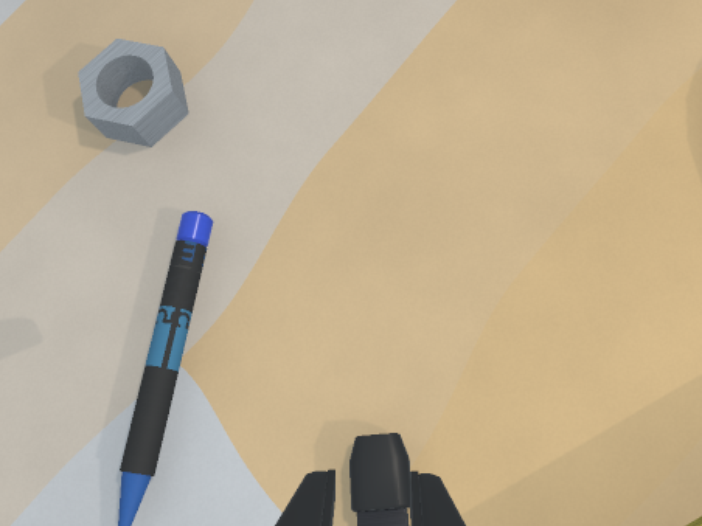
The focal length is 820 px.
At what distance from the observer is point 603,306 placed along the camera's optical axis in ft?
0.687

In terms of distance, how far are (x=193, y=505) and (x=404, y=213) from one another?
9.4cm

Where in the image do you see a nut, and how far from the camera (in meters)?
(120,76), 0.249 meters

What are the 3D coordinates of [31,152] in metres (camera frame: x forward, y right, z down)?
(0.253, -0.095, -0.033)

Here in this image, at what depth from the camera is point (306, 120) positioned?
24.1cm

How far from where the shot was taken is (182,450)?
8.52 inches

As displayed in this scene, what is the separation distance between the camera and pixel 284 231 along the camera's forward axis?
231 millimetres

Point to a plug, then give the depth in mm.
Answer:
[381, 497], 195 mm

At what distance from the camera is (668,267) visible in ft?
0.688

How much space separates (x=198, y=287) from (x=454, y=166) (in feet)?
0.255

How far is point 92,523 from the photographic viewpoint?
215mm

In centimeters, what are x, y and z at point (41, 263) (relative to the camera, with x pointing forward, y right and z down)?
(24.1, -8.8, 0.0)

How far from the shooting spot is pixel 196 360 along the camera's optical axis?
0.224 m

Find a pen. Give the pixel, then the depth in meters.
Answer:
(162, 366), 0.216 meters

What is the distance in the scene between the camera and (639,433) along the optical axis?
19.8 cm
